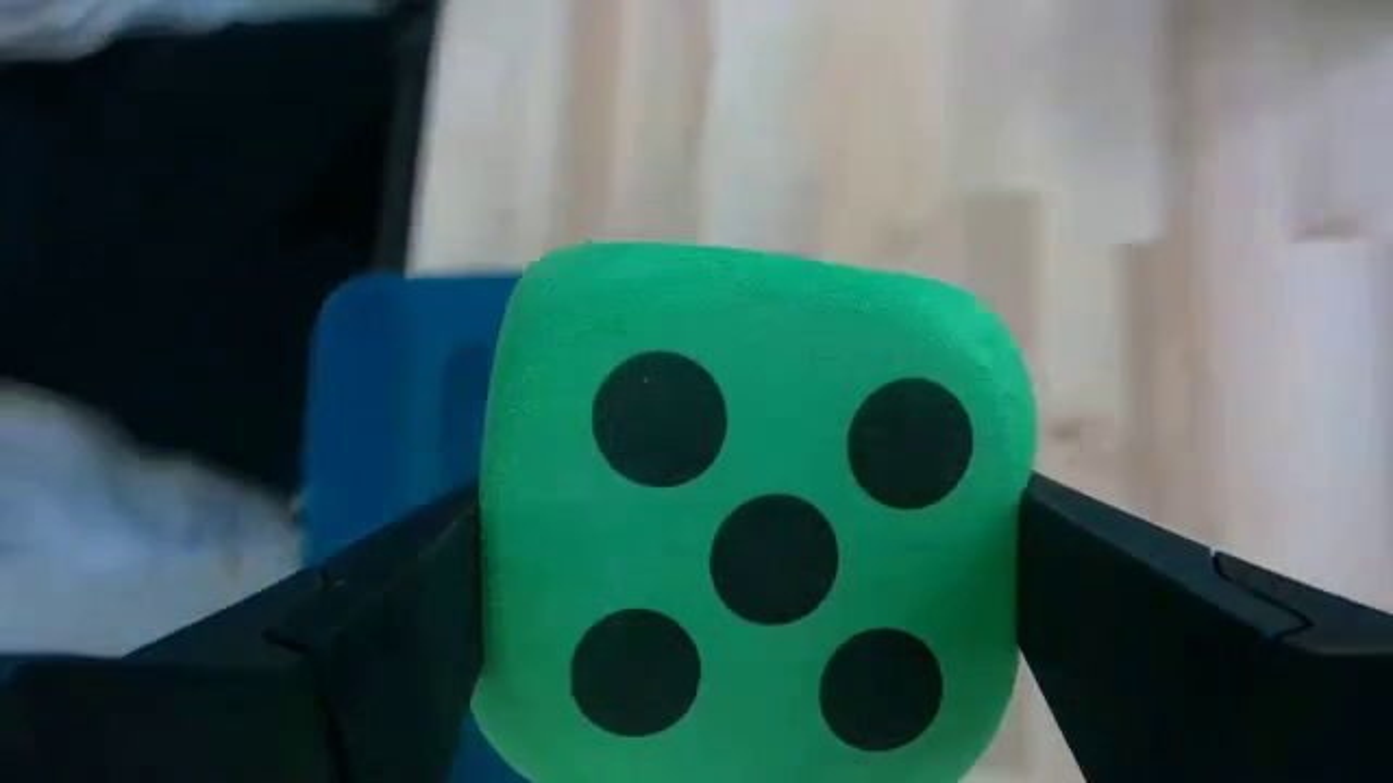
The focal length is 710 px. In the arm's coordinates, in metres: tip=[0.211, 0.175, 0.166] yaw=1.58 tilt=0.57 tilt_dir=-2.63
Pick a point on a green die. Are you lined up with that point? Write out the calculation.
Green die: pixel (762, 425)
Spot straight below the gripper: (761, 508)
Error right in the picture ~ 0.005 m
Error up in the picture ~ 0.011 m
Picture right, in the arm's axes = (cos(yaw), sin(yaw)) = (cos(1.58), sin(1.58)) = (-0.009, 1.000)
Picture up, in the arm's axes = (-sin(yaw), cos(yaw)) = (-1.000, -0.009)
Move = error right * picture right + error up * picture up = 0.005 * (-0.009, 1.000) + 0.011 * (-1.000, -0.009) = (-0.011, 0.005) m
New position = tip + move = (0.211, 0.175) + (-0.011, 0.005) = (0.200, 0.180) m
Distance to move = sqrt((-0.011)**2 + 0.005**2) = 0.012 m
Lined up (within 0.02 m)? 0.012 < 0.02, so yes
